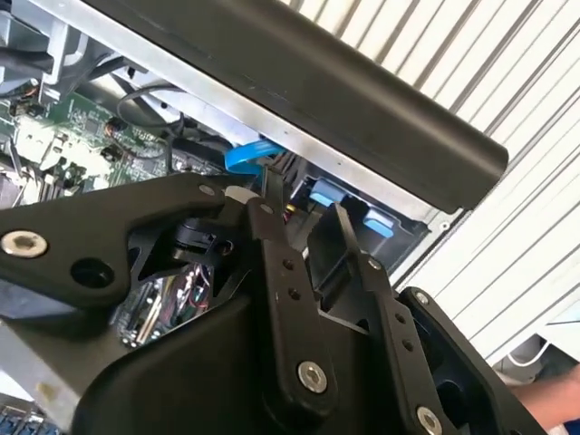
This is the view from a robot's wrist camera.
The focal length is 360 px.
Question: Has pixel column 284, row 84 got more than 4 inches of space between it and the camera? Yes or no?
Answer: Yes

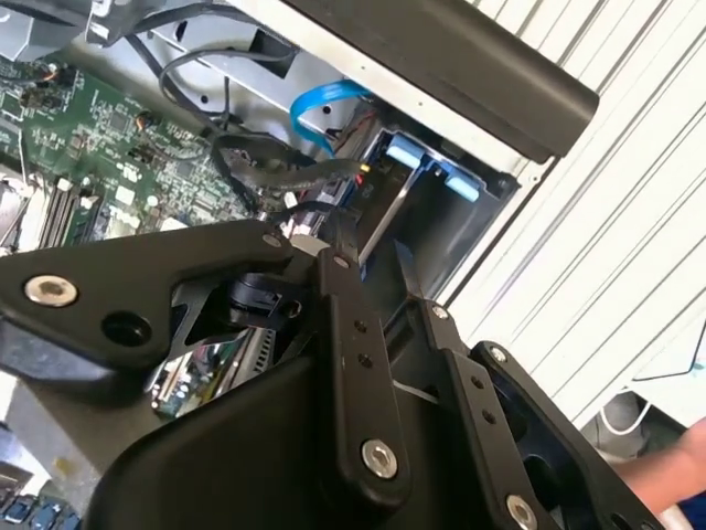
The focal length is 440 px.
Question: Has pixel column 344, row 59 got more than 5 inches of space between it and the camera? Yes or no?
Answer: Yes

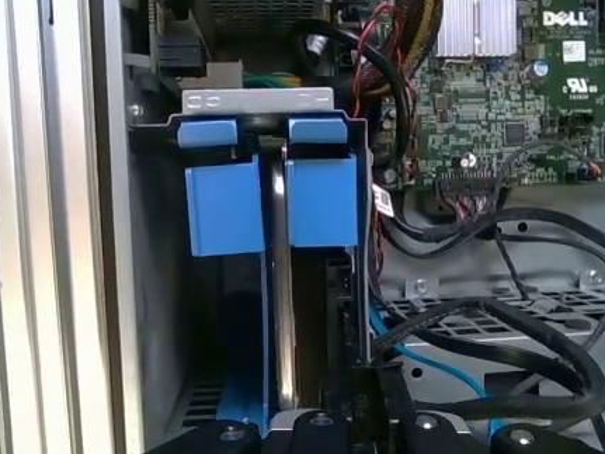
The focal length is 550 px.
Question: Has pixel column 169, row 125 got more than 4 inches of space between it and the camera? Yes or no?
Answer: Yes

